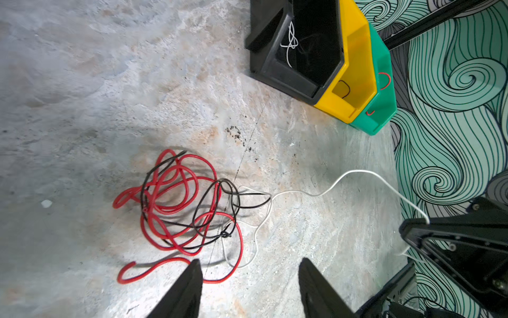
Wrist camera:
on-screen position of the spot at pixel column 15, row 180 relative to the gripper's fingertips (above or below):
Above
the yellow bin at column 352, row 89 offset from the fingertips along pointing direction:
31.1 cm
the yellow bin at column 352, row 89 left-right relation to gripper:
Right
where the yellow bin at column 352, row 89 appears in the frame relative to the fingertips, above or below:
Above
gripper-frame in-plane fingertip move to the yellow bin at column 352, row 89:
Right 20.5 cm, up 5.1 cm
